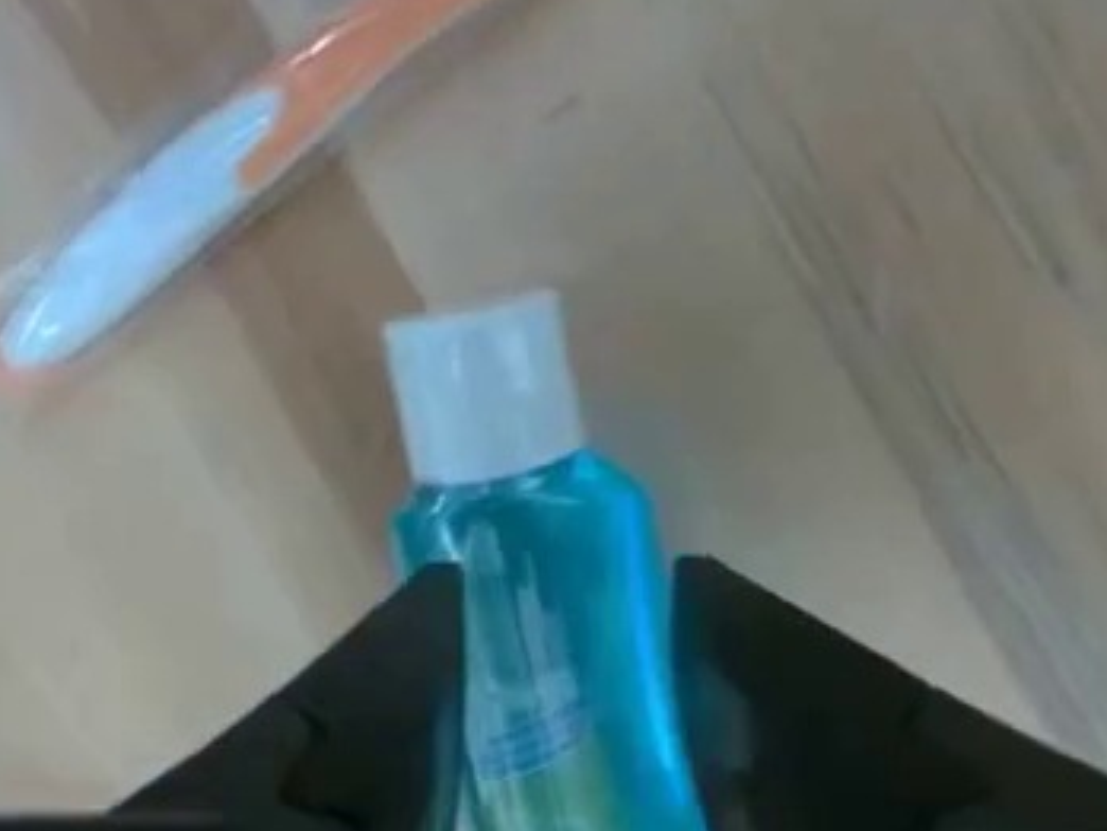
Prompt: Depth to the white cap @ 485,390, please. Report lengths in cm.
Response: Along the camera's viewing axis, the white cap @ 485,390 is 12.3 centimeters out.

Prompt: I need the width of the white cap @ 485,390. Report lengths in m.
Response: To grasp the white cap @ 485,390, the gripper must open about 0.022 meters.

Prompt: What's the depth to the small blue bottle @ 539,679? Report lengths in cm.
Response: The distance from the camera to the small blue bottle @ 539,679 is 12.1 centimeters.

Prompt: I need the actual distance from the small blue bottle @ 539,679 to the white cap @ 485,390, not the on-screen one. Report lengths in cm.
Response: The white cap @ 485,390 lies at a distance from the small blue bottle @ 539,679 of about 3.5 centimeters.

